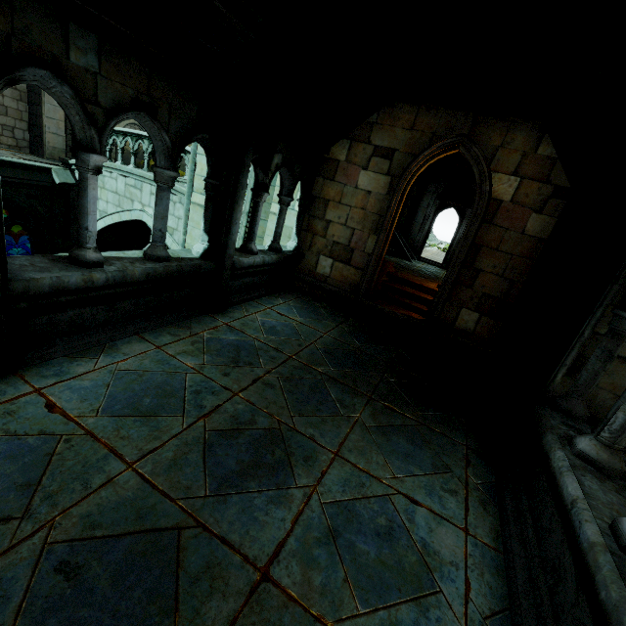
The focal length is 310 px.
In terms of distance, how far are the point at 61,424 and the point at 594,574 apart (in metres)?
4.08

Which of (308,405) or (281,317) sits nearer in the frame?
(308,405)

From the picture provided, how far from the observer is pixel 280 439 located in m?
3.34

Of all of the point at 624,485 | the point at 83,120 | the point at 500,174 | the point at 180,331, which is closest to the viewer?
the point at 624,485

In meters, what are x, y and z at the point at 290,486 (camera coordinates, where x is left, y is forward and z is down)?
(0.21, 2.85, 1.58)

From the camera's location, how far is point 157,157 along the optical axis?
13.3 ft

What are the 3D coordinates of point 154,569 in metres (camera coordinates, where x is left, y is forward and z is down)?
(1.03, 2.03, 1.66)

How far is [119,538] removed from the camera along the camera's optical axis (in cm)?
213

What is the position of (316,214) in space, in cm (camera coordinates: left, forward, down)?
(-9, 803, -252)

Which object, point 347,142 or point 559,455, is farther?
point 347,142

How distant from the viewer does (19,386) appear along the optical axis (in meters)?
3.05

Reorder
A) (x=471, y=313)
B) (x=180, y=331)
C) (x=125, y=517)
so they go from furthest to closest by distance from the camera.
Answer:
1. (x=471, y=313)
2. (x=180, y=331)
3. (x=125, y=517)

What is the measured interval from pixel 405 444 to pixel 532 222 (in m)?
5.19

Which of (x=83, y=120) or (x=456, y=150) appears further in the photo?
(x=456, y=150)

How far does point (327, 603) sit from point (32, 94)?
18.1 m

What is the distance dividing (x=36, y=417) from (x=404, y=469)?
362 cm

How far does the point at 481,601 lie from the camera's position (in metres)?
2.39

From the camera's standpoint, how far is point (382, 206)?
7.29 meters

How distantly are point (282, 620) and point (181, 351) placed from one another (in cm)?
320

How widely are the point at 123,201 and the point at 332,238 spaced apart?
27.5 ft

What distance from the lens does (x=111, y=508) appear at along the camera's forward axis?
2289mm

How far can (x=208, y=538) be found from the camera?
2.28m

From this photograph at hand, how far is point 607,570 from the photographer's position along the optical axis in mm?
1812
